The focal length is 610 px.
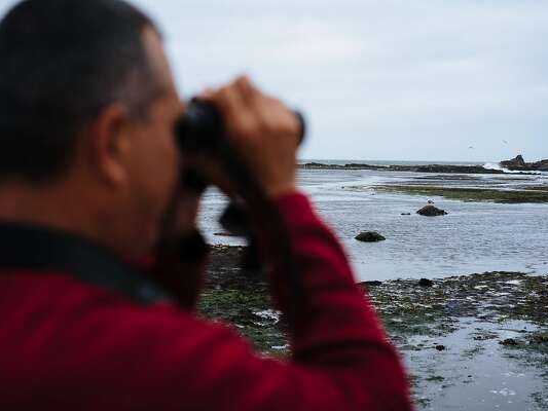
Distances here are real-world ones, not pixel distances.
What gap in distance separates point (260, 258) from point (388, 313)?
11.4 m

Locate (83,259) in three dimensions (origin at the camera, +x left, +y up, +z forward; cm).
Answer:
(33, -9, 106)

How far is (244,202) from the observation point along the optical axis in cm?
138

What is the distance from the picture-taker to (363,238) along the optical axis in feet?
76.7

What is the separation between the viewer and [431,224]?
30.0 meters

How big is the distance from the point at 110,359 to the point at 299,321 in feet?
1.45

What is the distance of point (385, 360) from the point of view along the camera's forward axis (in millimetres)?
1226

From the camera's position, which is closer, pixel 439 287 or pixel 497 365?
pixel 497 365

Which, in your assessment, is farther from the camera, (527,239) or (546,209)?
(546,209)

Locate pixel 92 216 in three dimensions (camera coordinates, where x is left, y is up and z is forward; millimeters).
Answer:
(347, -21, 1155)

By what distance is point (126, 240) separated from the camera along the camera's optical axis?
122 centimetres

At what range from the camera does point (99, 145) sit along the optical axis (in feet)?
3.73

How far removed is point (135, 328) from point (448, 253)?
21107 millimetres

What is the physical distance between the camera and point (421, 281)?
15380 millimetres

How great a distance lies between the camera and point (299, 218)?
1.32 meters

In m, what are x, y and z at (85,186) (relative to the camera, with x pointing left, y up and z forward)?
(0.36, 0.04, 1.15)

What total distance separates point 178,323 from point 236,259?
1750cm

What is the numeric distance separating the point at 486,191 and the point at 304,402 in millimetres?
59723

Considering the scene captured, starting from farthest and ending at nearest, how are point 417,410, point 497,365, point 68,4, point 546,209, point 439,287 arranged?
point 546,209
point 439,287
point 497,365
point 417,410
point 68,4

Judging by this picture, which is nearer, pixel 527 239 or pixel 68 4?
pixel 68 4

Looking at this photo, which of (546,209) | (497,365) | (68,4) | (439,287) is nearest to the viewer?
(68,4)

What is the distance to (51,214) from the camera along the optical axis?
113cm

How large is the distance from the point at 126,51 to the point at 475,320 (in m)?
11.9
